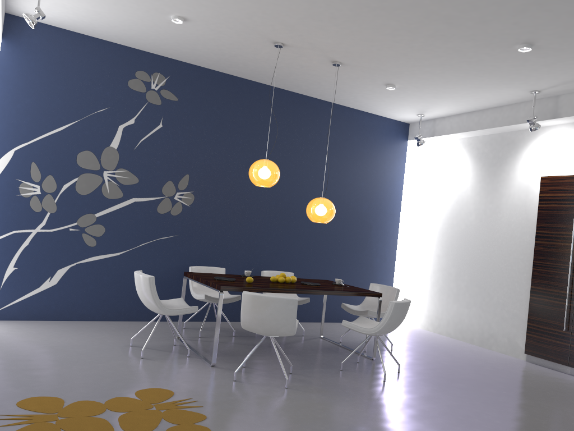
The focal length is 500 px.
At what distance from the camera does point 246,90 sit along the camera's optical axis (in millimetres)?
7174

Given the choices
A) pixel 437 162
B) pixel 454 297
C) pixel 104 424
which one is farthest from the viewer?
pixel 437 162

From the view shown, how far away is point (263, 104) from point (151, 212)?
7.51 ft

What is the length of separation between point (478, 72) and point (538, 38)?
1.08 m

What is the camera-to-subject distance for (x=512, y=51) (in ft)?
17.0

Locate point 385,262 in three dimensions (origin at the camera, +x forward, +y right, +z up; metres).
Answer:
(8.55, 1.69, -0.82)

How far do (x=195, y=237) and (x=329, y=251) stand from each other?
2247mm

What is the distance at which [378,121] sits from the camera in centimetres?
840

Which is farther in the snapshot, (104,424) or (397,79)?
(397,79)

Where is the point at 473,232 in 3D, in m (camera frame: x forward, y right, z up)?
(7.67, 2.89, -0.26)

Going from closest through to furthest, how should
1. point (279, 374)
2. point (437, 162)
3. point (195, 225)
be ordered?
point (279, 374)
point (195, 225)
point (437, 162)

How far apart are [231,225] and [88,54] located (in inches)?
113

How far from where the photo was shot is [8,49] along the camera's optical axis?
5687 mm

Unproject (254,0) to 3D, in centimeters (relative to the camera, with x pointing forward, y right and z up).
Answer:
(467, -31, 202)

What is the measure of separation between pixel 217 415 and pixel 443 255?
5545mm

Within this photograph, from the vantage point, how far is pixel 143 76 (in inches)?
254

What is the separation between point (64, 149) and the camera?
6002 millimetres

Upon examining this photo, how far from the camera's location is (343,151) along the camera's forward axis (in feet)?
26.5

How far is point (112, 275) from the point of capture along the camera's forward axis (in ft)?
20.7

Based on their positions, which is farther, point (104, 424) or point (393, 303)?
point (393, 303)

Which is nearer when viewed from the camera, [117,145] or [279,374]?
[279,374]

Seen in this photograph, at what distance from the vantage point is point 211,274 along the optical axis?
5791 mm

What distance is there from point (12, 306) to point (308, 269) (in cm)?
405
